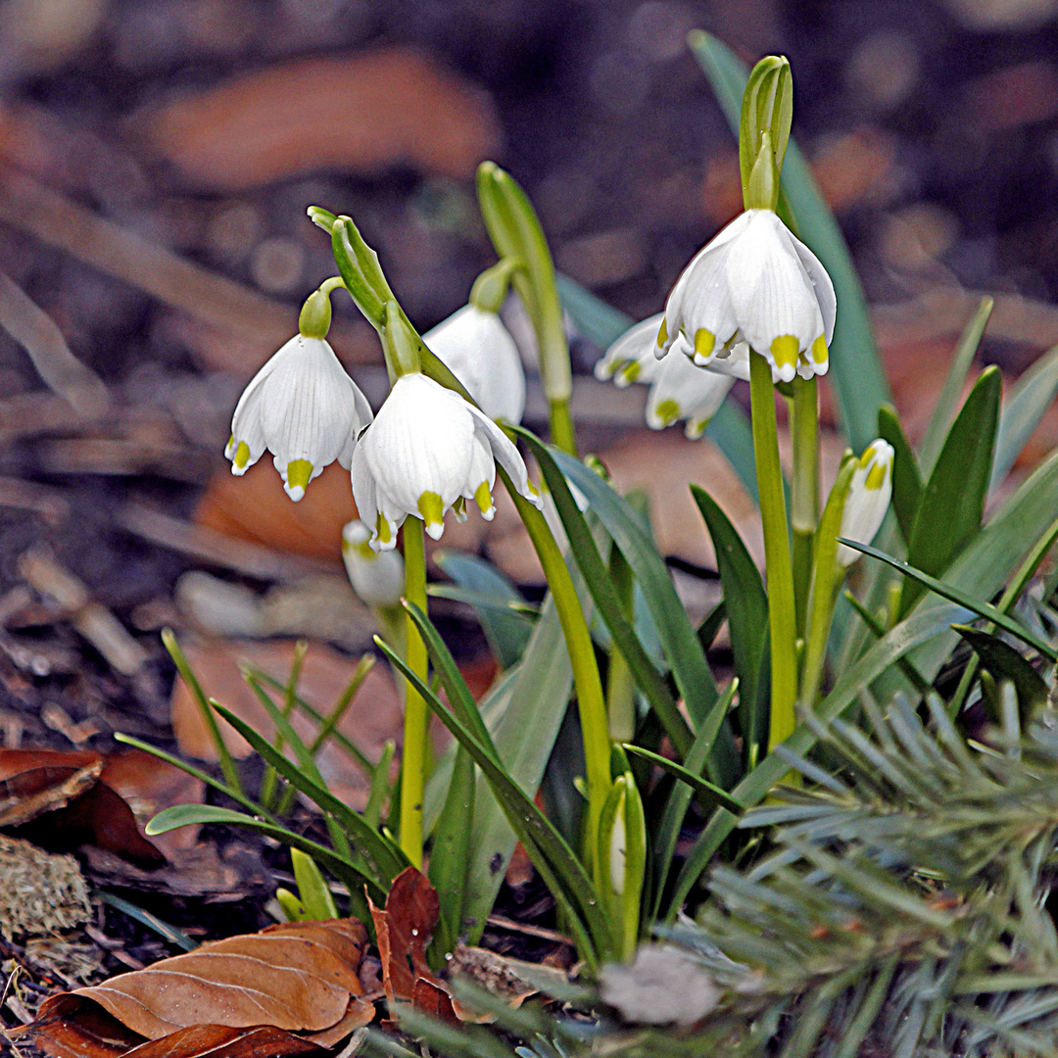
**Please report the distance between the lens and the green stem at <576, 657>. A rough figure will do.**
21 cm.

